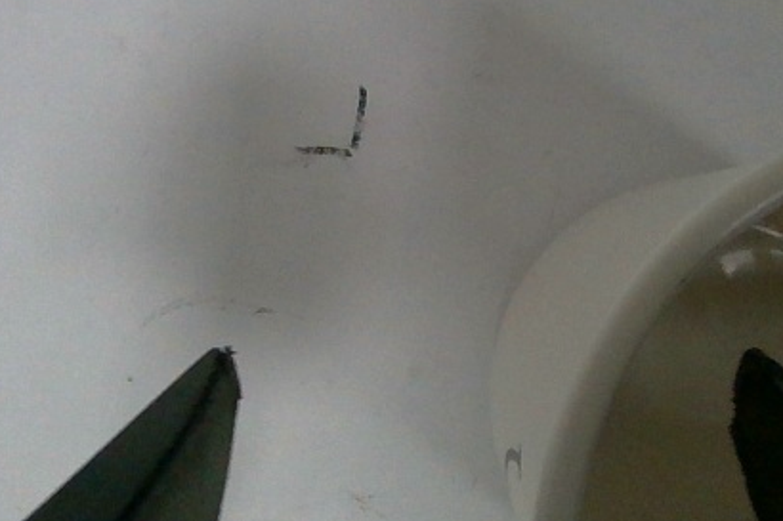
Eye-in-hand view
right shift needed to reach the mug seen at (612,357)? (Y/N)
Y
